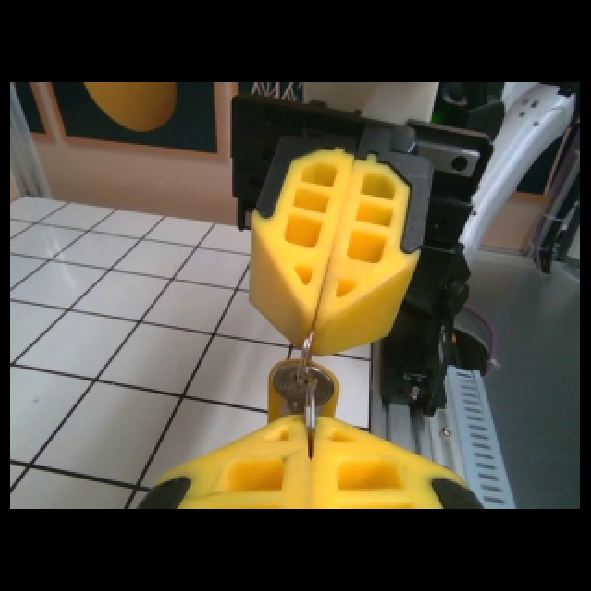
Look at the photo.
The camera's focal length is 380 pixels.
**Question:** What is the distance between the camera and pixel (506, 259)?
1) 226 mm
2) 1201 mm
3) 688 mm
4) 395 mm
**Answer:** 3) 688 mm

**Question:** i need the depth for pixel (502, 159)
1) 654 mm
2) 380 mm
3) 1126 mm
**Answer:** 2) 380 mm

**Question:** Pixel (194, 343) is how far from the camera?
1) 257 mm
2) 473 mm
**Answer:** 2) 473 mm

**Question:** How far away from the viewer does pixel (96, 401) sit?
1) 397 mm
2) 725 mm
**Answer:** 1) 397 mm

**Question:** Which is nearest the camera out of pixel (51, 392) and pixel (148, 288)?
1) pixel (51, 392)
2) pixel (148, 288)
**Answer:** 1) pixel (51, 392)

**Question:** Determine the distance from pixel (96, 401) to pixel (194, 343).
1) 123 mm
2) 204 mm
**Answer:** 1) 123 mm

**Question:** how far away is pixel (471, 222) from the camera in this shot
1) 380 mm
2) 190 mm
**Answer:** 1) 380 mm

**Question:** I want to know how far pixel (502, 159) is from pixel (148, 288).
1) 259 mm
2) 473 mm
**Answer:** 2) 473 mm

